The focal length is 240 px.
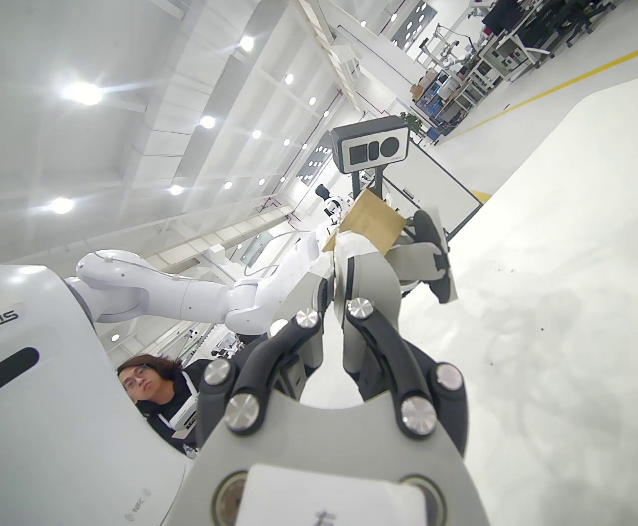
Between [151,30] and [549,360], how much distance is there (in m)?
4.21

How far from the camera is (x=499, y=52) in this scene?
4110mm

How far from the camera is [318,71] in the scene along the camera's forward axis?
562.6 cm

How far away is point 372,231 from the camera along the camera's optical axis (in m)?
0.19

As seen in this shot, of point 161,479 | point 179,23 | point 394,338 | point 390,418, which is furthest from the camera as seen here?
point 179,23

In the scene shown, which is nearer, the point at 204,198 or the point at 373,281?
the point at 373,281

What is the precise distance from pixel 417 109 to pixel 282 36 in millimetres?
3324

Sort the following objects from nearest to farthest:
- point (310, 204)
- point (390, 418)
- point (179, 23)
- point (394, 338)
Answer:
point (390, 418) < point (394, 338) < point (179, 23) < point (310, 204)

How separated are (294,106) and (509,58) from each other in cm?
434.0

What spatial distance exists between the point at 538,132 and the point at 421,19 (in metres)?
5.27

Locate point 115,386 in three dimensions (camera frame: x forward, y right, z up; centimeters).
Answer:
(32.4, -30.7, -20.6)

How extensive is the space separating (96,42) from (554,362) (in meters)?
3.92

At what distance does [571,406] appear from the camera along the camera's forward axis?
0.16 meters

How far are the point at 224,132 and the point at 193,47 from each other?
1626 millimetres

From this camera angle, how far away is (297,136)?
6390mm

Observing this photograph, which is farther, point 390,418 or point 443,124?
point 443,124

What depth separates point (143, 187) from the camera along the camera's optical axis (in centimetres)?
382.3

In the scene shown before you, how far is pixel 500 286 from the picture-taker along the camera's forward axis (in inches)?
12.00

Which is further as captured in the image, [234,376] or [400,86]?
[400,86]

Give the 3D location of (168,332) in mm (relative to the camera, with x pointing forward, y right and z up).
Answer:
(5434, -3649, -2019)

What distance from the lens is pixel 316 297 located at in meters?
0.10

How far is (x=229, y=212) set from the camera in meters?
6.20

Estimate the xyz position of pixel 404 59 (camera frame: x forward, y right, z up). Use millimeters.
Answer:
(5293, 1856, 4275)
